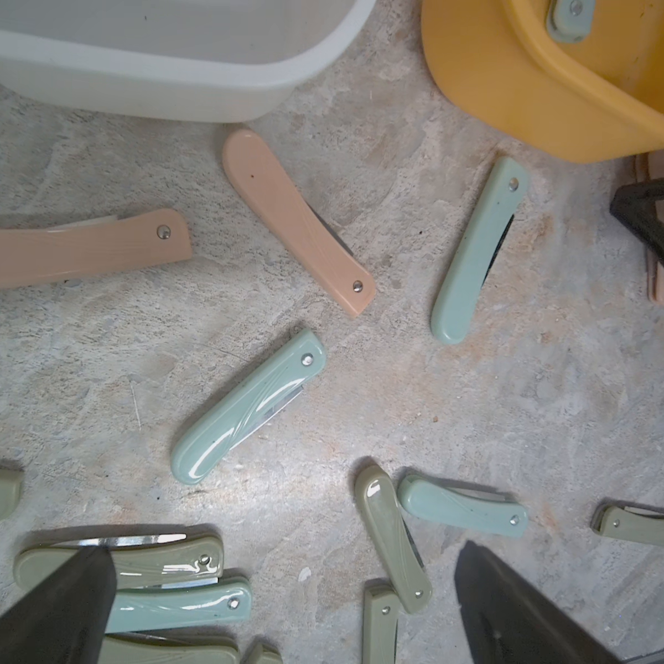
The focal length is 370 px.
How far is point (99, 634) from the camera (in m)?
0.09
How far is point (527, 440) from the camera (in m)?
0.25
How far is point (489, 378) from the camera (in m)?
0.23
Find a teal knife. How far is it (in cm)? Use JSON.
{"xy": [254, 402], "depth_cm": 18.7}
